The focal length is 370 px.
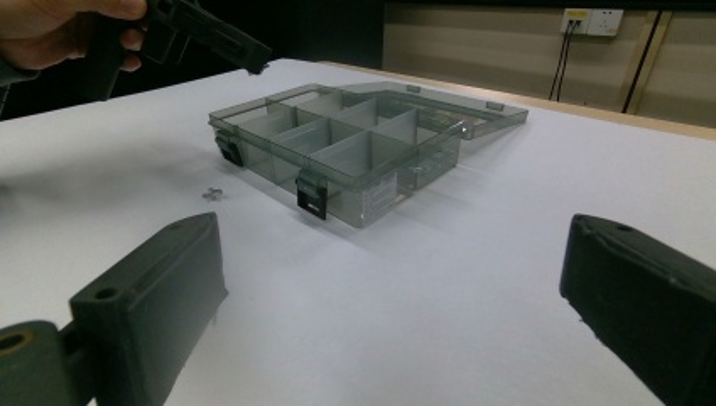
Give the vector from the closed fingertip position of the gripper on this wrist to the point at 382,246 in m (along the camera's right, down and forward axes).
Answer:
(0.007, 0.021, 0.121)

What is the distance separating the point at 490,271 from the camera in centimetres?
20.9

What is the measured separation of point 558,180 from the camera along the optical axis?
0.290m

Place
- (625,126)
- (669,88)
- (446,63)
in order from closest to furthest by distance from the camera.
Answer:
(625,126) < (669,88) < (446,63)

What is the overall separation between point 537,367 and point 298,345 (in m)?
0.108

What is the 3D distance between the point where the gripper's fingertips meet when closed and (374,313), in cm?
9.1

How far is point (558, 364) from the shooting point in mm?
159

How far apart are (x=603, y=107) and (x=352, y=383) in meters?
1.503

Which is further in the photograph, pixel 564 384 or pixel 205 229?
pixel 564 384

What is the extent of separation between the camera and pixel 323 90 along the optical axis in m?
0.394

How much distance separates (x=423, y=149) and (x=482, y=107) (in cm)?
20.6

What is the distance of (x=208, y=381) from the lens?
16.1cm

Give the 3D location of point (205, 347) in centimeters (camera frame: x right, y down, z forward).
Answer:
(-7.3, 7.0, 17.6)

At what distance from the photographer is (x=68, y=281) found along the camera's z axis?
220 millimetres

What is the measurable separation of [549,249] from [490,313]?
68 millimetres

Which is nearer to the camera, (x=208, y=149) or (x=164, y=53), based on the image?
(x=164, y=53)

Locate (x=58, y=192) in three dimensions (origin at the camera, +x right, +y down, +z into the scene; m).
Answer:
(-0.260, -0.009, 0.317)

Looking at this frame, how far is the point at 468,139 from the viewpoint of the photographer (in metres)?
0.346

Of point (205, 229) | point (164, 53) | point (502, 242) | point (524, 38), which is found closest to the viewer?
point (205, 229)

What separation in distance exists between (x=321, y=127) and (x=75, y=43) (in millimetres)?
201

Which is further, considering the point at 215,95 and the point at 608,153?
the point at 215,95

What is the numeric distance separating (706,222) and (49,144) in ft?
1.986

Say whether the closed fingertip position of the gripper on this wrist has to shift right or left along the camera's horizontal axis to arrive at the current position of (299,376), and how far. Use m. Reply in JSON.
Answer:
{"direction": "left", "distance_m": 0.034}

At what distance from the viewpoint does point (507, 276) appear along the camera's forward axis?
20.5 centimetres

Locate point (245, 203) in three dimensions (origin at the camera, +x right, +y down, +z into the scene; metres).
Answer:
(-0.086, 0.001, 0.282)

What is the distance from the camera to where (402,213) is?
10.30 inches

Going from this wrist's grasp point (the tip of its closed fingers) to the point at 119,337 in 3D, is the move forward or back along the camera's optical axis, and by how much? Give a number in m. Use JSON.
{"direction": "back", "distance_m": 0.058}
